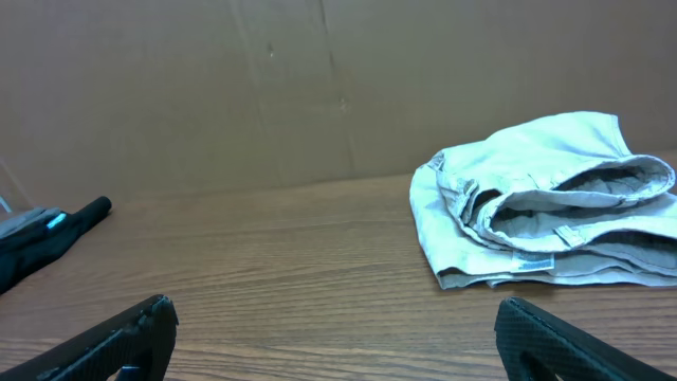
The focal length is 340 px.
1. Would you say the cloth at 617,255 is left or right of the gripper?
Right
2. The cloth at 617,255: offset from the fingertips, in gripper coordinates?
Right by 26.4 cm, down by 11.9 cm, forward by 19.5 cm
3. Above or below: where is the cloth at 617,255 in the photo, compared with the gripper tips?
Above
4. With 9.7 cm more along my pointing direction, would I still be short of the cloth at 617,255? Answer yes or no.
Yes
